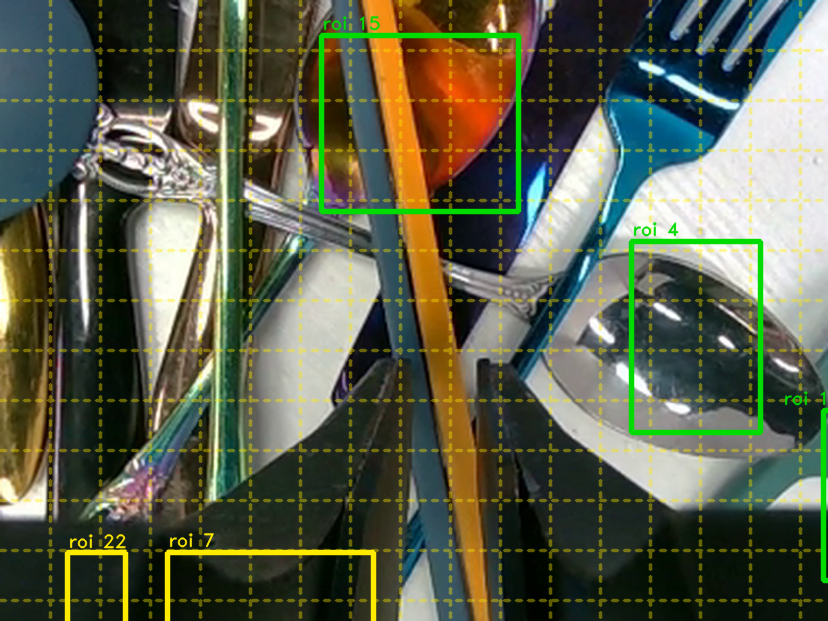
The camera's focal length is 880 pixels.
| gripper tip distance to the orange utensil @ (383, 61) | 2.1 inches |
